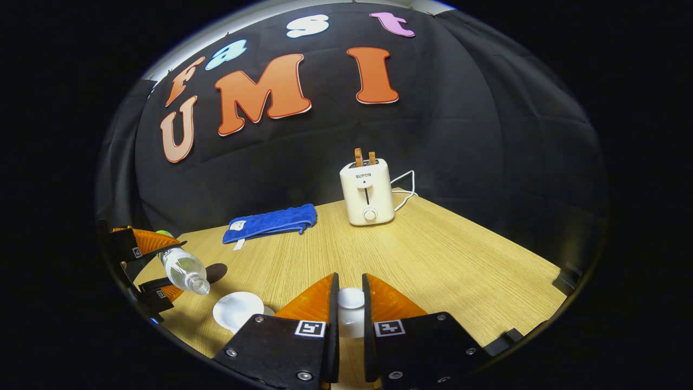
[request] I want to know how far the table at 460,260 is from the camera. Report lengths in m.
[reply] The table at 460,260 sits about 0.228 m away.
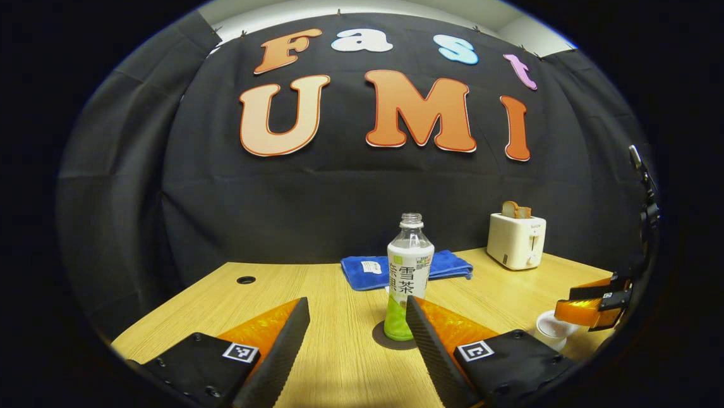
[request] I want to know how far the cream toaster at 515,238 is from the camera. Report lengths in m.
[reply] The cream toaster at 515,238 sits about 0.466 m away.
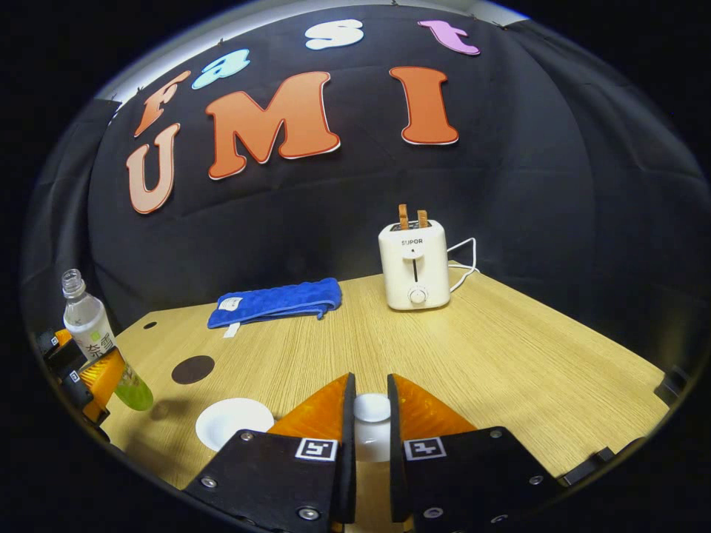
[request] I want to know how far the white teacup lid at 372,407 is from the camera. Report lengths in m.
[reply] The white teacup lid at 372,407 sits about 0.108 m away.
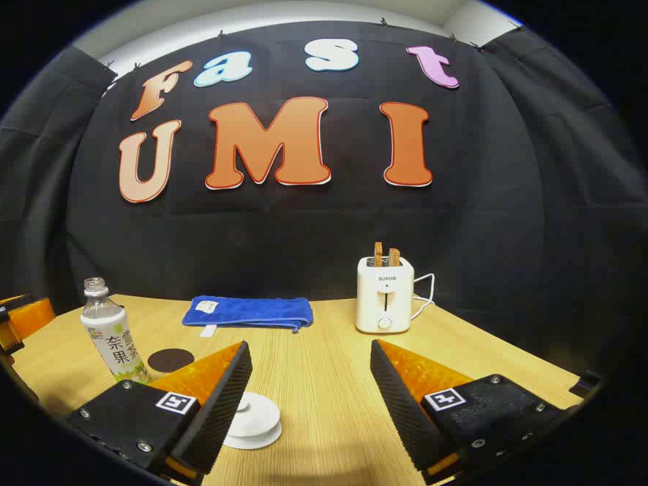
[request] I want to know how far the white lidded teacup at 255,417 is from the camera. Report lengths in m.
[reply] The white lidded teacup at 255,417 sits about 0.151 m away.
